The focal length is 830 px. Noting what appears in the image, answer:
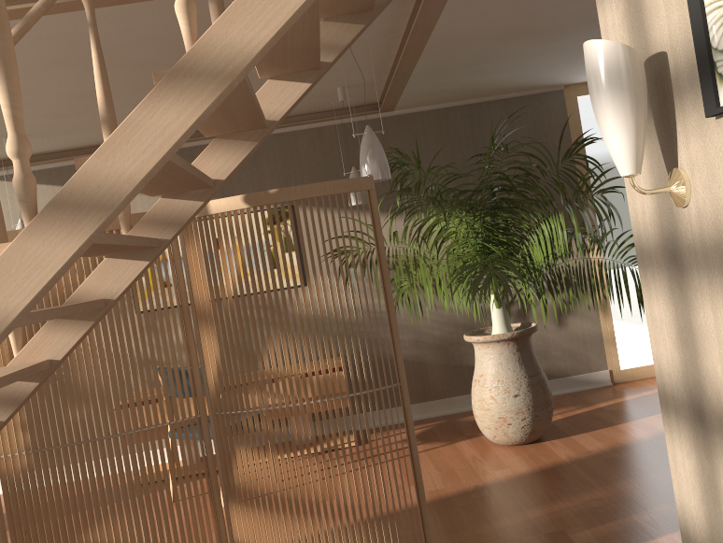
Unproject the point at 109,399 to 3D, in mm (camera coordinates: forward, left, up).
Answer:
(2998, 902, -458)

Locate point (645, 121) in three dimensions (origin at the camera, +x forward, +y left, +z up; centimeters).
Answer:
(160, -55, 29)

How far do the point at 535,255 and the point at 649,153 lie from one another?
334 centimetres

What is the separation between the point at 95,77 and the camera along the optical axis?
2.80 meters

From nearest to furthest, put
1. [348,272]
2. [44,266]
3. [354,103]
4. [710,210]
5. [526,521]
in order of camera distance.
[710,210], [44,266], [348,272], [526,521], [354,103]

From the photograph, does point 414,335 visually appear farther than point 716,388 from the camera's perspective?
Yes

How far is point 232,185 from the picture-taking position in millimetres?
6397

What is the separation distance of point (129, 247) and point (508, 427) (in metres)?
3.25

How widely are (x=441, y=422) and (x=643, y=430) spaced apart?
161 centimetres

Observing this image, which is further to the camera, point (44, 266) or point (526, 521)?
point (526, 521)

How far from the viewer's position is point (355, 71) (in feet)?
16.9

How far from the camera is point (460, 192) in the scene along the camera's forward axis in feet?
17.8

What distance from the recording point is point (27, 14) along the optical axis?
9.12 feet

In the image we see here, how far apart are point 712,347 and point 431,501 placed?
9.86 feet

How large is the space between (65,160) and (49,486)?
3.83m

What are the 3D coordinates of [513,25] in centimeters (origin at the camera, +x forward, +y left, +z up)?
(427, -79, 128)

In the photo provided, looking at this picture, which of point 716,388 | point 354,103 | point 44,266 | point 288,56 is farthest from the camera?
point 354,103

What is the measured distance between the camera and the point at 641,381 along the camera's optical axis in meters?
6.48

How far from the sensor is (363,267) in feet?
18.0

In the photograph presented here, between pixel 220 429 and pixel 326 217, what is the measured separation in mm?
892

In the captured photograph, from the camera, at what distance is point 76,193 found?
6.13 feet

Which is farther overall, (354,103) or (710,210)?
(354,103)

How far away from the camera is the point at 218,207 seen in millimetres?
3011
